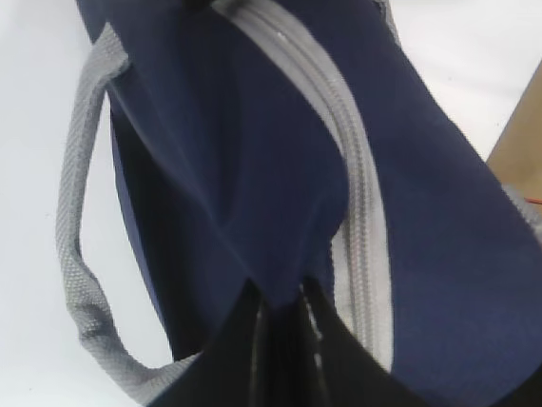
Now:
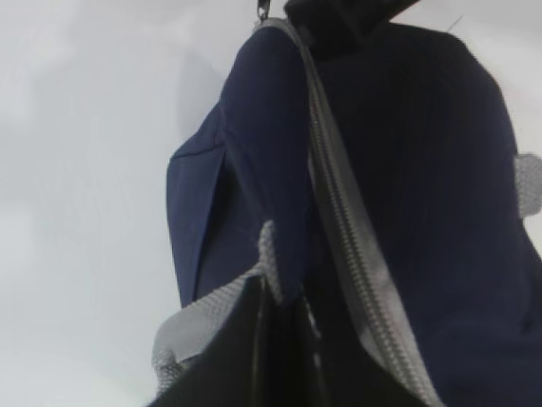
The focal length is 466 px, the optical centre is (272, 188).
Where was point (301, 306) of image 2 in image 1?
on the gripper
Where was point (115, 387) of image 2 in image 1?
[74, 396]
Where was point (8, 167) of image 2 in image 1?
out of view
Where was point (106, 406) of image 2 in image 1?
out of view
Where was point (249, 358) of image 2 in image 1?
on the gripper
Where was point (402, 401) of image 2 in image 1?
on the gripper
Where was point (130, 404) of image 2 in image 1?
out of view
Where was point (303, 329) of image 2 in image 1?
on the gripper
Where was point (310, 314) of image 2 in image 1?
on the gripper
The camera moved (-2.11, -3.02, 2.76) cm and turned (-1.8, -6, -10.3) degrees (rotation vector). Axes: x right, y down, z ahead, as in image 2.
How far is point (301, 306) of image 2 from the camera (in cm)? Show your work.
Same point in image 1: it moves with the camera, so can't triangulate
Depth by eye ~ 10.2 cm
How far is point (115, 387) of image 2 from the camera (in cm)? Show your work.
Same point in image 1: (74, 396)
Lens distortion: small
Without the rotation = (74, 396) rotated by (1.8, 6, 10.3) degrees = (101, 338)
Parallax in y = 338 - 387 = -49 px
Pixels from centre = 338 - 188 = 150 px
Depth = (focal length * move down - pixels from centre * move ahead) / parallax = (466 * (-3.02) - 150 * 2.76) / (-49) = (-1407.32 - 414) / (-49) = -1821.32 / (-49) = 37.2 cm
